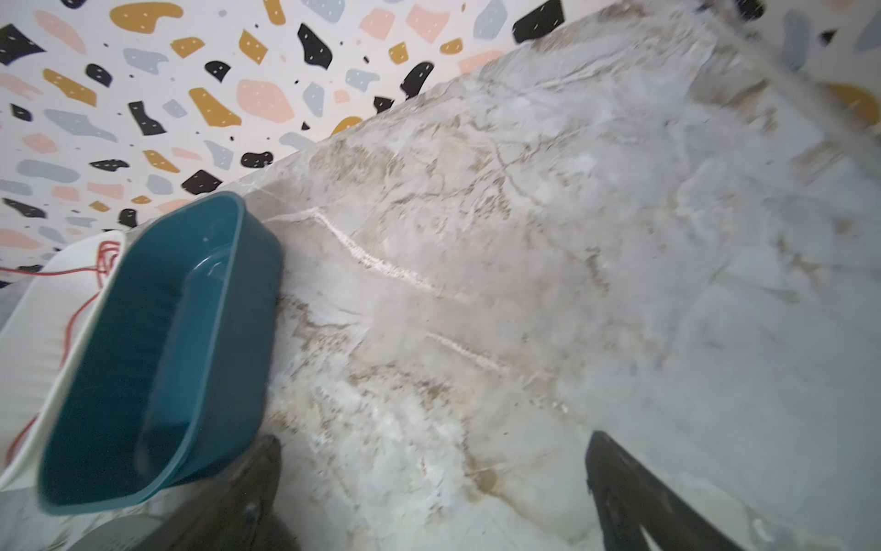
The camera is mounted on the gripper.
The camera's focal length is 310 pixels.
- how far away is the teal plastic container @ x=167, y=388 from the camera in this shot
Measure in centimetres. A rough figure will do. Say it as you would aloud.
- Thirty-one centimetres.
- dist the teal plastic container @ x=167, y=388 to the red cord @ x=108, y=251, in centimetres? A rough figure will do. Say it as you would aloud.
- Twenty centimetres.
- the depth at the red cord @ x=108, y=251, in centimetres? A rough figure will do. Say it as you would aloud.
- Thirty-eight centimetres.
